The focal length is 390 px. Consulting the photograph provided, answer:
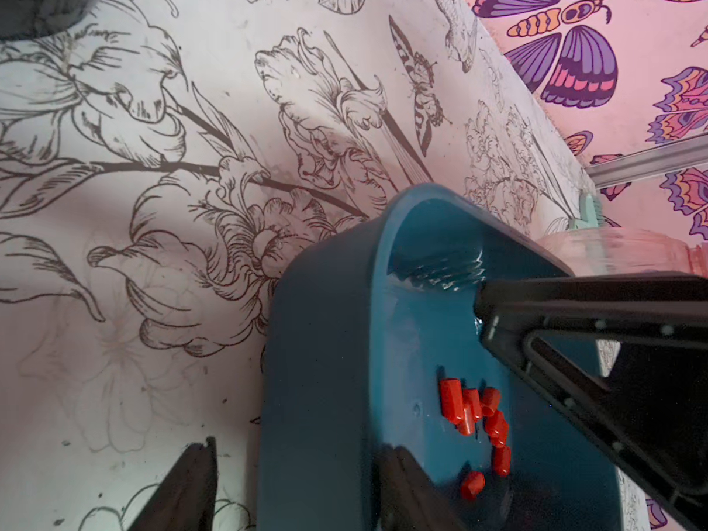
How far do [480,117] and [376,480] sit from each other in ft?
1.186

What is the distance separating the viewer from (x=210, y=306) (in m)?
0.143

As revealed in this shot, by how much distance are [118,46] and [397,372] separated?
191 millimetres

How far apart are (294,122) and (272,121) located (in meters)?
0.016

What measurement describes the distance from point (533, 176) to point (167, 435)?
48.0 centimetres

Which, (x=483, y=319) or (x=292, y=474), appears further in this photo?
(x=483, y=319)

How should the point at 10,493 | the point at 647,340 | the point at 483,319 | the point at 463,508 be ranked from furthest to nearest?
the point at 463,508 > the point at 483,319 > the point at 647,340 > the point at 10,493

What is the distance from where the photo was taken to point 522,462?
299 mm

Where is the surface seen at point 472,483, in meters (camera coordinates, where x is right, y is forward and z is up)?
(0.068, 0.254, -0.121)

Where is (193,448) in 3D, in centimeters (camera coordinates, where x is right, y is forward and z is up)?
(-3.7, 8.7, -3.9)

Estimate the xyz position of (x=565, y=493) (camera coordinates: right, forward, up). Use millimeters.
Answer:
(133, 284, -137)

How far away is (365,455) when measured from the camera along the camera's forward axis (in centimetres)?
10.1

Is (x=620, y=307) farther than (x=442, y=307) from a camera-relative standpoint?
No

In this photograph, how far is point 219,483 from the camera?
0.081m

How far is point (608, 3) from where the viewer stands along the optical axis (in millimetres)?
464

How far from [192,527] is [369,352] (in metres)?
0.055

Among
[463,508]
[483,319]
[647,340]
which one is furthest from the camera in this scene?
[463,508]

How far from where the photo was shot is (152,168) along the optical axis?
0.435ft

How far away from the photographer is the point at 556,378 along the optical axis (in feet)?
0.466

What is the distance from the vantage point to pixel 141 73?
0.440ft

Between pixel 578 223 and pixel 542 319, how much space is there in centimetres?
54.4

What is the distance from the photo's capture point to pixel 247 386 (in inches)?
5.97

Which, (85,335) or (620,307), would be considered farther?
(620,307)
